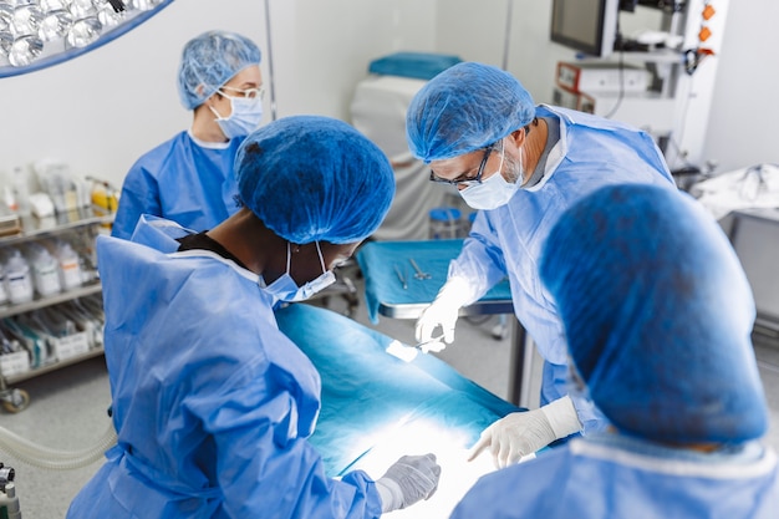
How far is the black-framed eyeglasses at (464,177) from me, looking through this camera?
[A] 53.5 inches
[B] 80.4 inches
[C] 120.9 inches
B
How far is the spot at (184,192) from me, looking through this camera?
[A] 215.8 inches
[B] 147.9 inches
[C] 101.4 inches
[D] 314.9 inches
C
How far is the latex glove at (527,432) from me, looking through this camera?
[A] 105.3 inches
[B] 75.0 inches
B
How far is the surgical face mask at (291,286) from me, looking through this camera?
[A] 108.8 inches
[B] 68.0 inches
B
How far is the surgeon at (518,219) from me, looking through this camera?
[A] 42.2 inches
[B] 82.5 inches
B
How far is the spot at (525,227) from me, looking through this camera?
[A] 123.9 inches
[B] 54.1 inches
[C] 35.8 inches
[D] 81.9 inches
D
